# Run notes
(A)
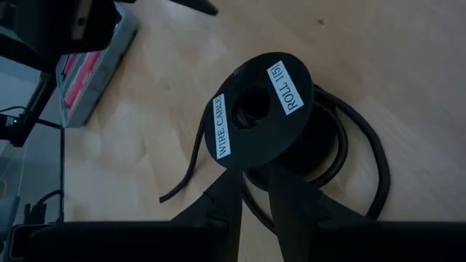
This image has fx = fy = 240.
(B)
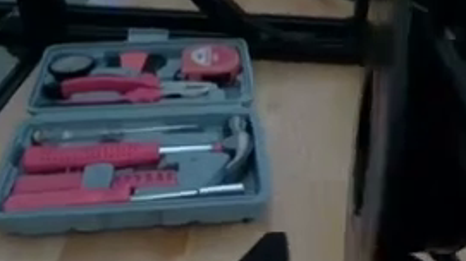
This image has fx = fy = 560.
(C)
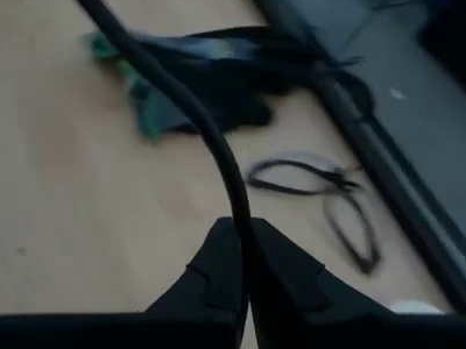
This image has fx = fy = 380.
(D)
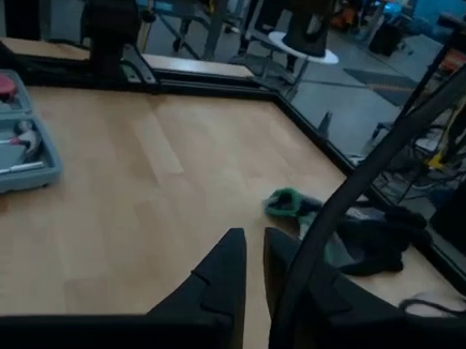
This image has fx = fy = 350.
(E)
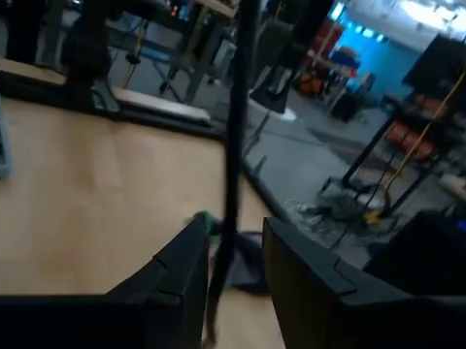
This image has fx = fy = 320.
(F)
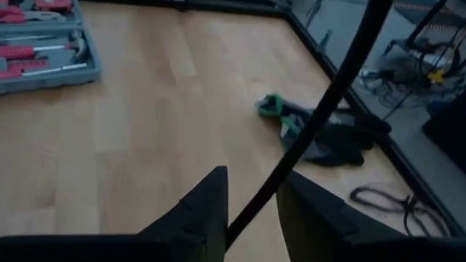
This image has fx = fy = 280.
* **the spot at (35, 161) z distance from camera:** 325 millimeters
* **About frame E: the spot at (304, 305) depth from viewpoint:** 72 millimeters
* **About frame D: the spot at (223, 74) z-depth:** 833 millimeters
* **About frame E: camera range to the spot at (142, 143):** 650 millimeters
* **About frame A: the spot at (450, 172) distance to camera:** 97 millimeters
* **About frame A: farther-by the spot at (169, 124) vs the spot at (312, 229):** 167 millimeters
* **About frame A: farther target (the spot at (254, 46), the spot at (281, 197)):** The spot at (254, 46)
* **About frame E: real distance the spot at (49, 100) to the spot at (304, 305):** 663 millimeters
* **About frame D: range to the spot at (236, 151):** 585 millimeters
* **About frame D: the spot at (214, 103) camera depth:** 707 millimeters
